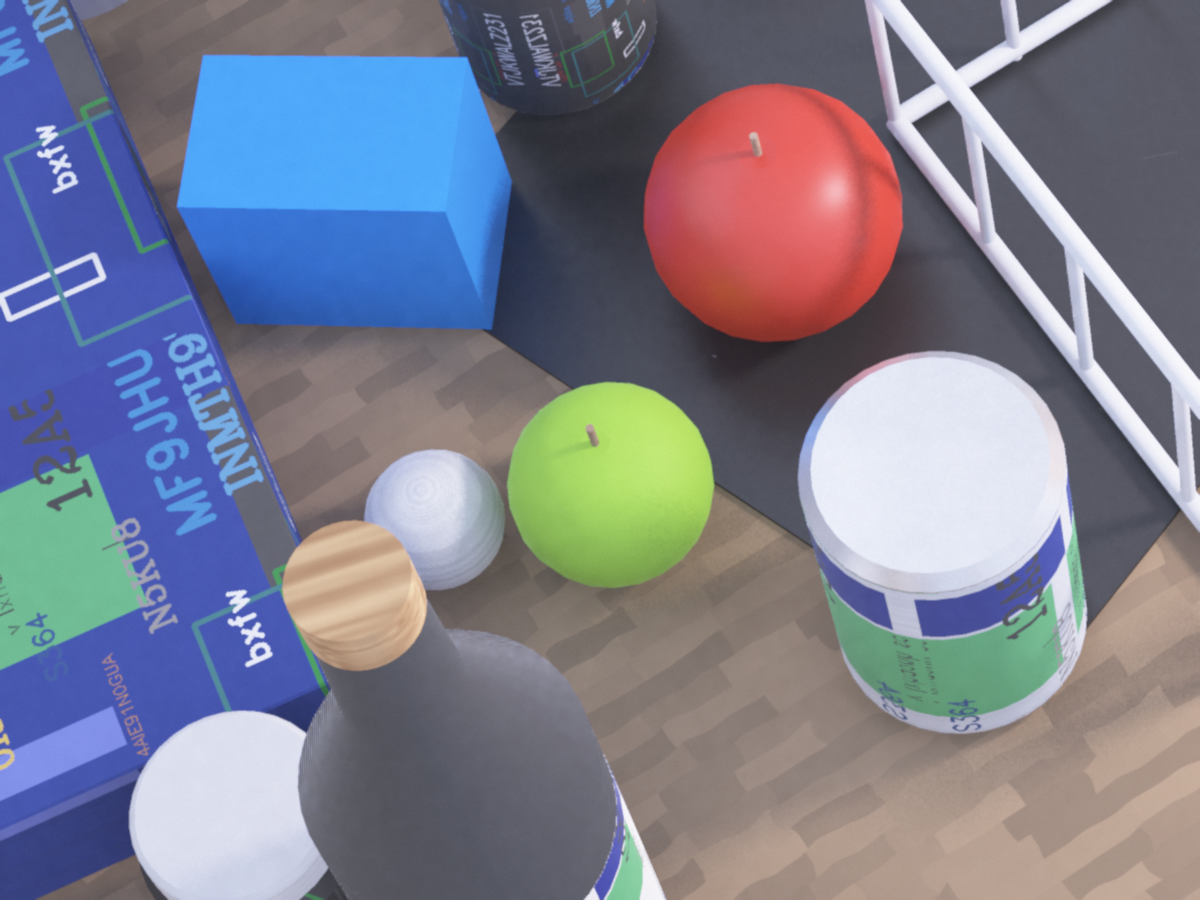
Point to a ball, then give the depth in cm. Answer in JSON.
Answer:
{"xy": [440, 515], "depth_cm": 123.5}

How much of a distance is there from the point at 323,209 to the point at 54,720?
0.173m

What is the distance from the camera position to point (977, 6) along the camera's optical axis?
1329 millimetres

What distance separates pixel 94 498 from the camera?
1.242 metres

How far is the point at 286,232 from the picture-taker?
126.1 centimetres

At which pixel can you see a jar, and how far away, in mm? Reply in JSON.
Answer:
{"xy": [227, 815], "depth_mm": 1140}

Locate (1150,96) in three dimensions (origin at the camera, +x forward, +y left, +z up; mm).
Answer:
(1304, -174, 112)

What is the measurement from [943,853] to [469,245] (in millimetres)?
238

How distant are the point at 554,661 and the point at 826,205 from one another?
161 mm

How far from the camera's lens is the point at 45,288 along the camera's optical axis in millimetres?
1277

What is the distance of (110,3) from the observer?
1.382m

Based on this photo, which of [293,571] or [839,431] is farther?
[839,431]

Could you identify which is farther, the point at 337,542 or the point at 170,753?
the point at 170,753

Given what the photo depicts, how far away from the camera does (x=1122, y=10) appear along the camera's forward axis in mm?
1319

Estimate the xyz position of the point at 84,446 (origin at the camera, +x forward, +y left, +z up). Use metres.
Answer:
(1.250, 0.156, 0.001)

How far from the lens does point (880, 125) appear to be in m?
1.315

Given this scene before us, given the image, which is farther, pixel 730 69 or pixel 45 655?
pixel 730 69

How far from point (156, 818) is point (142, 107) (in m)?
0.311

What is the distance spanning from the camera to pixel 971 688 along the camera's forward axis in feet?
3.887
